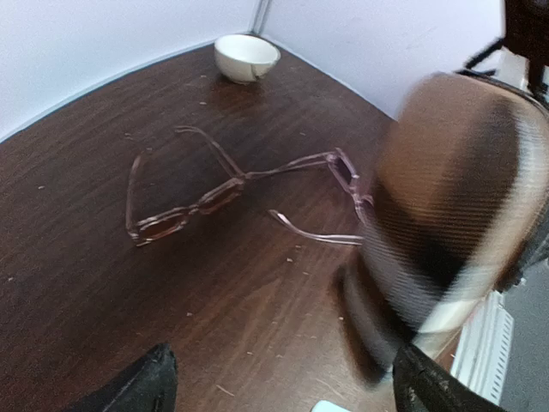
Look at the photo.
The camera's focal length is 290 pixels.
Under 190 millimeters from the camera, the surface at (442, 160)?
yes
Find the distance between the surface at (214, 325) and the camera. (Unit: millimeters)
The camera is 268 millimeters from the surface at (214, 325).
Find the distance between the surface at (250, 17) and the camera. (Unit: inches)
The surface at (250, 17) sits about 25.2 inches away.
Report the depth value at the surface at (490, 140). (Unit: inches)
It's roughly 2.8 inches from the lens.
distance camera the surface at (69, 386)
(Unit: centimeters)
Estimated at 18.7 centimeters.
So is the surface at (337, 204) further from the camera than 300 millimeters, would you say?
yes
